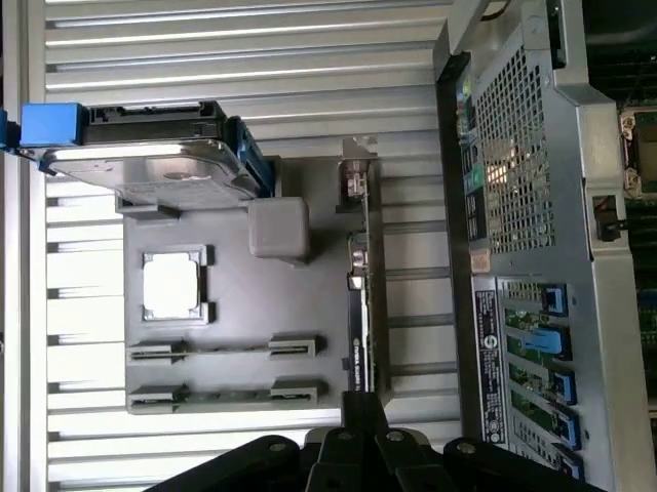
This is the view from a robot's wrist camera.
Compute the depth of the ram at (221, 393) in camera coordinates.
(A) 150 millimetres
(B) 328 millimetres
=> (B) 328 millimetres
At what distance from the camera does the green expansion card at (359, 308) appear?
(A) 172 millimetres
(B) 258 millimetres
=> (B) 258 millimetres
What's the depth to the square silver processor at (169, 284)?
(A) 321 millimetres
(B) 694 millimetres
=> (A) 321 millimetres
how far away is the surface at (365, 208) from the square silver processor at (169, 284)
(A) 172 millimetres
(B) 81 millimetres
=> (A) 172 millimetres
